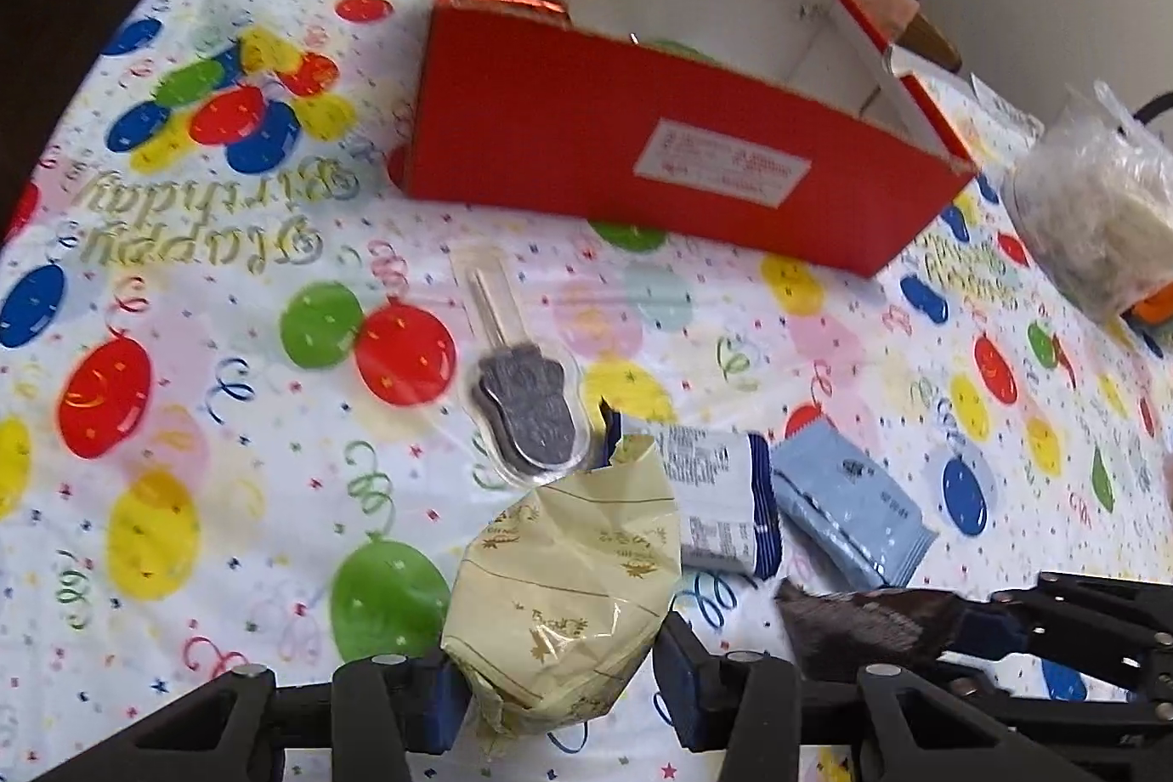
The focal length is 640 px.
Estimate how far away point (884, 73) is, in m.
0.310
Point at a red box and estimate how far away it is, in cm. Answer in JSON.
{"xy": [575, 120], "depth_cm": 23.8}
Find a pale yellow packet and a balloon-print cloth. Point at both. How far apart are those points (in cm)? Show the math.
Pale yellow packet: at (561, 599), depth ≈ 13.3 cm
Balloon-print cloth: at (221, 450), depth ≈ 21.1 cm
Difference in the image plane ≈ 13.2 cm
Depth difference = 21.1 − 13.3 = 7.8 cm
Straight-line distance = √(difference in the image plane² + depth difference²) = √(13.2² + 7.8²) = 15.3 cm
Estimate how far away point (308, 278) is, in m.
0.247
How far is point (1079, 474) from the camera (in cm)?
35.5
